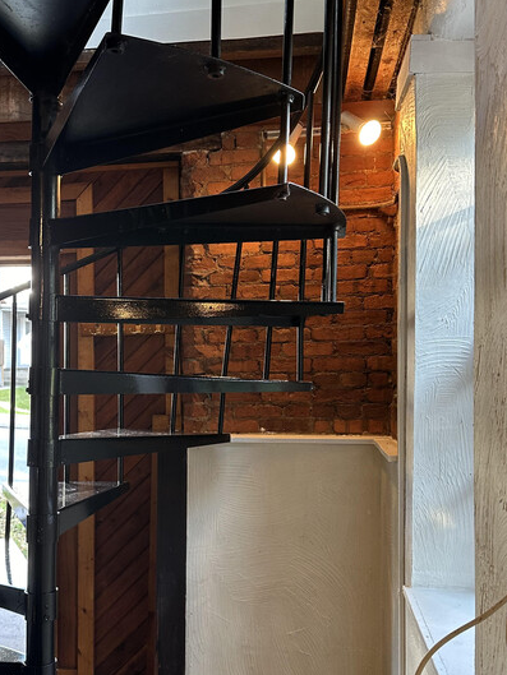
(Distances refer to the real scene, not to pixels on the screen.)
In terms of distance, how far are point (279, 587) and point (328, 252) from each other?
164 centimetres

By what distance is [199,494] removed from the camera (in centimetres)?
326

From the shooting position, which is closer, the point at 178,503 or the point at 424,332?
the point at 424,332

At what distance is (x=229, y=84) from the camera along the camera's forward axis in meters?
1.86

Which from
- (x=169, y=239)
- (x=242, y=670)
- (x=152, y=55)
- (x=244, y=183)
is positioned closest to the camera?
(x=152, y=55)

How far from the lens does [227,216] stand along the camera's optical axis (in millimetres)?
1974

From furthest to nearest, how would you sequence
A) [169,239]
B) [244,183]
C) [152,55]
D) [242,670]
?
[242,670] > [244,183] > [169,239] > [152,55]

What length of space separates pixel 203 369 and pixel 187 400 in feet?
0.52

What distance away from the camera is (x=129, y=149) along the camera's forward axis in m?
2.20

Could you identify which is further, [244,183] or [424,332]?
[244,183]

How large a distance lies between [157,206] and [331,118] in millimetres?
604

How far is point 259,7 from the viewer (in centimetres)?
342

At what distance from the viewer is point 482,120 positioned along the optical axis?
1.25 meters

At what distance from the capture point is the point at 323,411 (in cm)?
346

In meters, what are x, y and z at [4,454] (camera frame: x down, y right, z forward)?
(0.63, -1.33, 4.03)

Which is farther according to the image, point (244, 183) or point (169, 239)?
point (244, 183)

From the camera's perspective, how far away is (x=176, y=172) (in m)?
3.62

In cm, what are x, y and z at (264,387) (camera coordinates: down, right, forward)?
(16, 4, 251)

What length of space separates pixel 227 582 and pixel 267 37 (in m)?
2.27

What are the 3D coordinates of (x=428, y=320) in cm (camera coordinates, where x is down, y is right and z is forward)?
(-5, 49, 224)

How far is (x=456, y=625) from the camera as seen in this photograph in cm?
175

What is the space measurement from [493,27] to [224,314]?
1217 millimetres

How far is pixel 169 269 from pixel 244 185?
89cm
